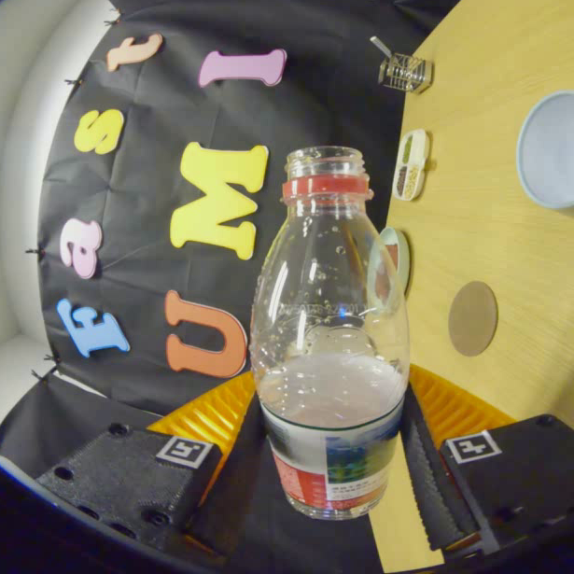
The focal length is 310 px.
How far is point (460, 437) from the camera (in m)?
0.067
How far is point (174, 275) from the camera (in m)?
0.860
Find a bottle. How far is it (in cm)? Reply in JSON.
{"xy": [330, 311], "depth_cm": 9.1}
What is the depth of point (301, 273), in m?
0.094
